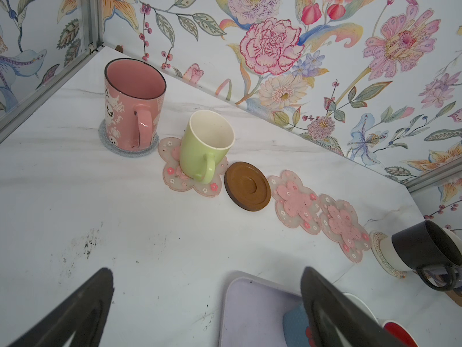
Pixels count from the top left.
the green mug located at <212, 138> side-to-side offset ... right: 0.6 inches
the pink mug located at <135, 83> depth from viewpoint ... 12.9 inches
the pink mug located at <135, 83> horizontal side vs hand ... left
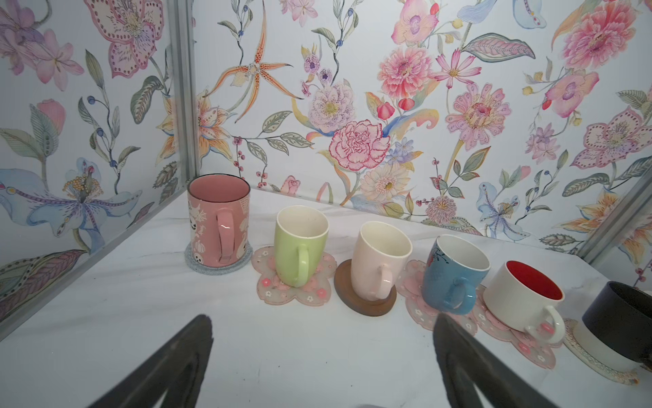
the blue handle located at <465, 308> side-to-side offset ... right: 8.9 inches
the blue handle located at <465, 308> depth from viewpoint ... 14.0 inches
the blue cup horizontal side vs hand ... right
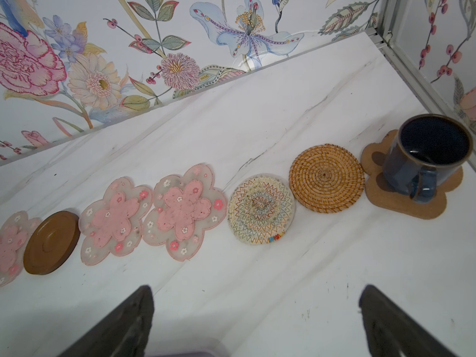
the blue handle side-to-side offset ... right: 6.7 inches
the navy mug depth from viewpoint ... 9.6 inches
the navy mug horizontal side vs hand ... right
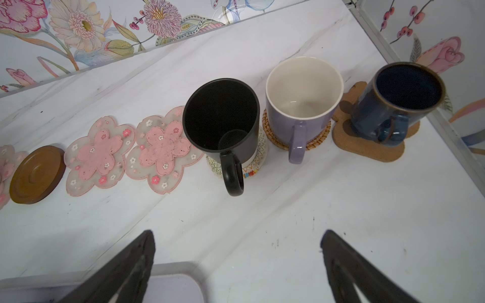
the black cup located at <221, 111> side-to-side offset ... left: 0.7 inches
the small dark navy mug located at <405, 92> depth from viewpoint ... 8.2 inches
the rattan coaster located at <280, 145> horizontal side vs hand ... right
